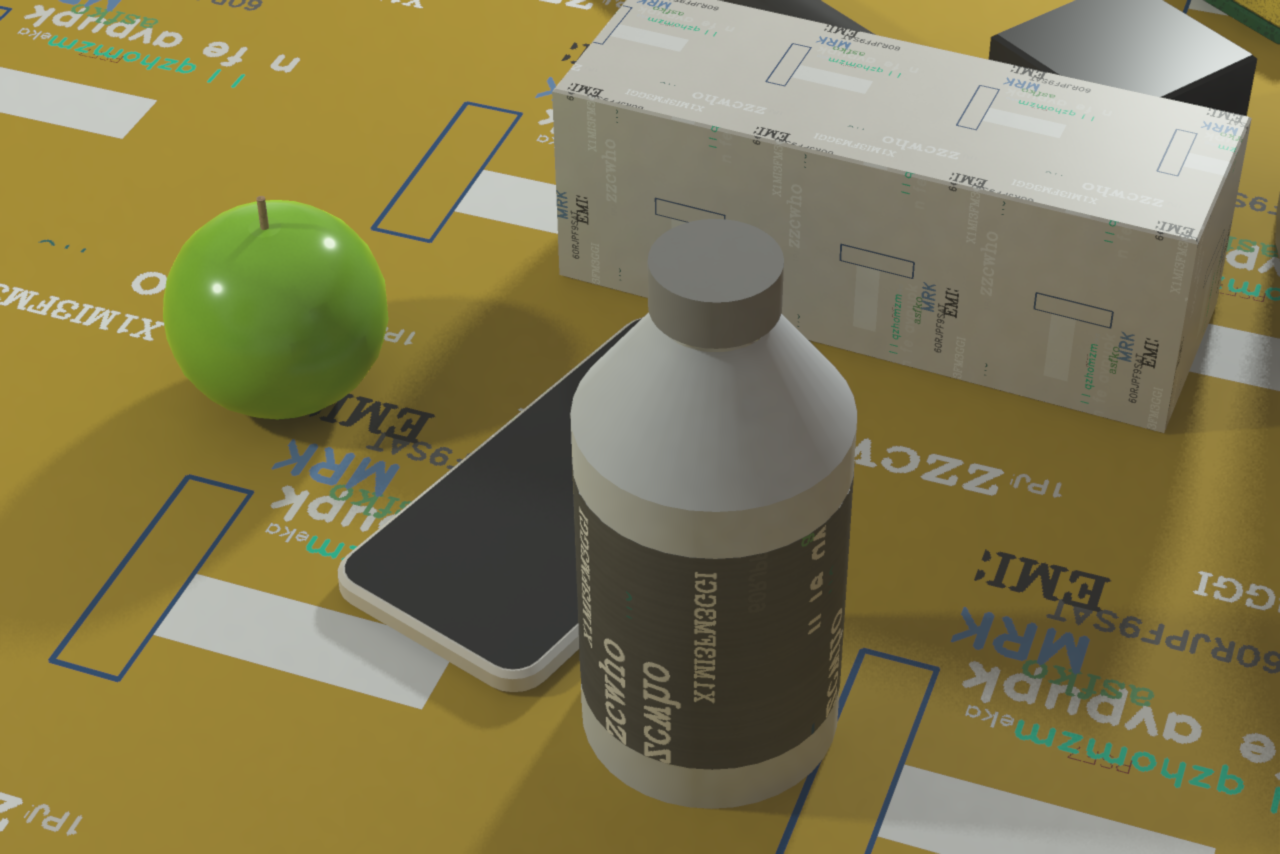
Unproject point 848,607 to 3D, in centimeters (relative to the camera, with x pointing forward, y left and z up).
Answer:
(66.1, -5.7, -4.9)

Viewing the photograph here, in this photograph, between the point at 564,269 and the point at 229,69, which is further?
the point at 229,69

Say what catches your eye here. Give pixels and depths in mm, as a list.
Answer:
- box [910,197]: 695 mm

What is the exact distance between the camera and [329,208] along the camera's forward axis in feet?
2.621

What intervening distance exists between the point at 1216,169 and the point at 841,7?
9.11 inches

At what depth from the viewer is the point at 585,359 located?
728 millimetres

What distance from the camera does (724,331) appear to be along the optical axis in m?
0.530

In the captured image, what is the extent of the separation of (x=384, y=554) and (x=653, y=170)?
0.147 m

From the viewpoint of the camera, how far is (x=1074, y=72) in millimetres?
750

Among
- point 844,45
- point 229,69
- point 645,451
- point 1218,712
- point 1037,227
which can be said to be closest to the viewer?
point 645,451

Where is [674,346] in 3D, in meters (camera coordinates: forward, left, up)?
(0.540, -0.008, 0.018)

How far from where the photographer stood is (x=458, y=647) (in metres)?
0.641

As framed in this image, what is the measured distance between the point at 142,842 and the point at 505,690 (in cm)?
10.0

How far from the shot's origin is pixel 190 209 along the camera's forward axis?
0.799 metres

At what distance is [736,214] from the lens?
2.379 feet

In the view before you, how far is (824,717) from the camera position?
610 millimetres

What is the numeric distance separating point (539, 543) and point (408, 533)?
3.7cm

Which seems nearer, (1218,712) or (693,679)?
(693,679)
